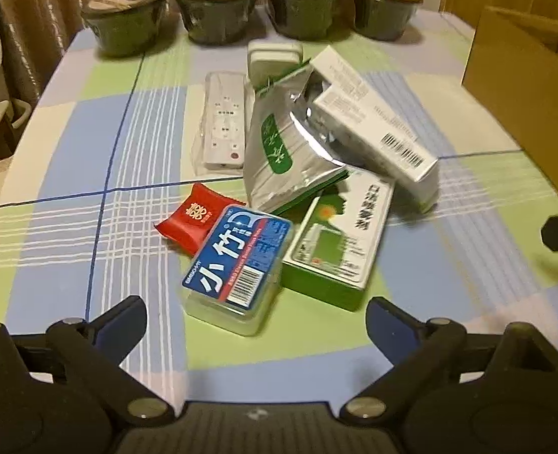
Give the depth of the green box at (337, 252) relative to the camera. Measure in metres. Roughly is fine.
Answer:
0.25 metres
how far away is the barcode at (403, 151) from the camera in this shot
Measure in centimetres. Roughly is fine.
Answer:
26 centimetres
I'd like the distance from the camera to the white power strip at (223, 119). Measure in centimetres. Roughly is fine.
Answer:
36 centimetres
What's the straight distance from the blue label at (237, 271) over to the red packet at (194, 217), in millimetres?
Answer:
67 millimetres
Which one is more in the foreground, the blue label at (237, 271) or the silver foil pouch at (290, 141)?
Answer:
the blue label
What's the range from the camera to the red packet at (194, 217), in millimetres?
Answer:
277 millimetres
